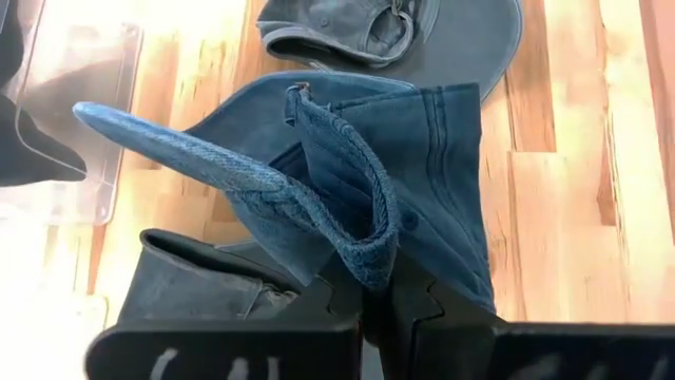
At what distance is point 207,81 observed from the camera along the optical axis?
32.7 centimetres

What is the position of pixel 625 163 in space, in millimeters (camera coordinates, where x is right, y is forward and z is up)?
(251, 295, 26)

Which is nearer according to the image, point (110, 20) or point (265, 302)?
point (265, 302)

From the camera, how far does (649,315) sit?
27.2 centimetres

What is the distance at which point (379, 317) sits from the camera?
0.281 feet

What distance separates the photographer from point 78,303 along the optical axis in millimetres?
291

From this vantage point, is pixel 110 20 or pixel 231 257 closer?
pixel 231 257

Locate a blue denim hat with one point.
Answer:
(423, 158)

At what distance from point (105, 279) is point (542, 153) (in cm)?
39.8

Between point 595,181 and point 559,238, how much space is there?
2.41 inches

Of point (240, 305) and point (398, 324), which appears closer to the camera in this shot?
point (398, 324)

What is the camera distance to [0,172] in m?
0.202

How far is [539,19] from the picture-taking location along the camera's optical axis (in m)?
0.325

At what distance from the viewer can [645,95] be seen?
0.306 meters

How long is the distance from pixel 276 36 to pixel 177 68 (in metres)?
0.112

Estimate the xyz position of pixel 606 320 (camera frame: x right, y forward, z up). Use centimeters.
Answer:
(21.6, 27.2, -10.3)

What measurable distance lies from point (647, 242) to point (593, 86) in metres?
0.144

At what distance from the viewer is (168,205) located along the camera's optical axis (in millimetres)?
304
